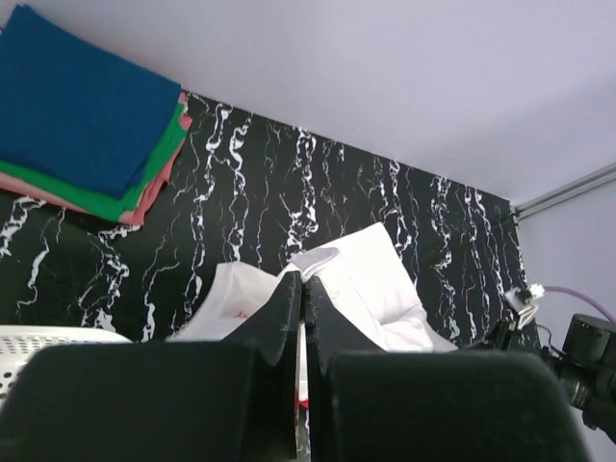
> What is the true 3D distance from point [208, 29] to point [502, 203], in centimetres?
79.6 centimeters or so.
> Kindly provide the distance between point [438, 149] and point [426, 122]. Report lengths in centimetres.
Around 9.5 centimeters, point to point.
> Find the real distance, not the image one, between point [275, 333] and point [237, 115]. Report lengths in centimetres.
Approximately 65.4 centimeters.
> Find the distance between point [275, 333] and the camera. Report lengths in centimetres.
Its depth is about 8.4 centimeters.
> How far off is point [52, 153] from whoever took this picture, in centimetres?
I'd say 44.9 centimeters.
